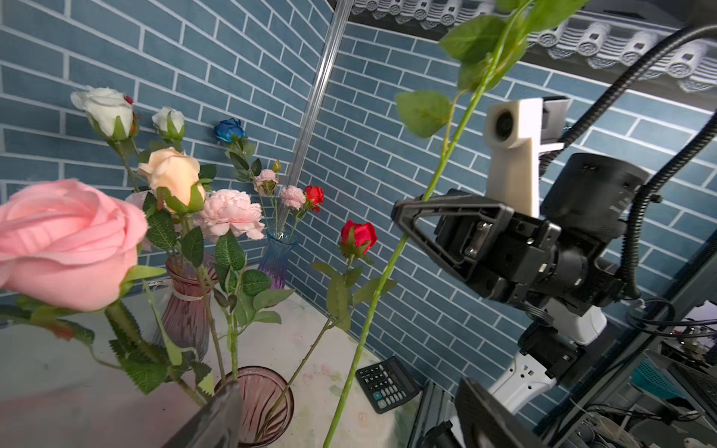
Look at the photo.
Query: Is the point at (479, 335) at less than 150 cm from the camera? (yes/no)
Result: yes
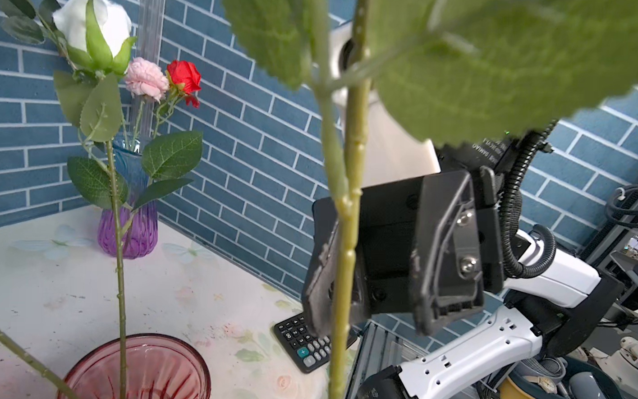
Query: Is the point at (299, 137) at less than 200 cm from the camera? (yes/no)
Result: yes
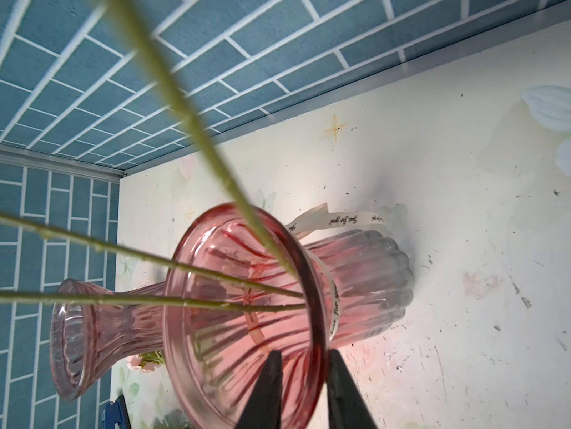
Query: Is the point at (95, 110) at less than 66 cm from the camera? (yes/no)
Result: yes
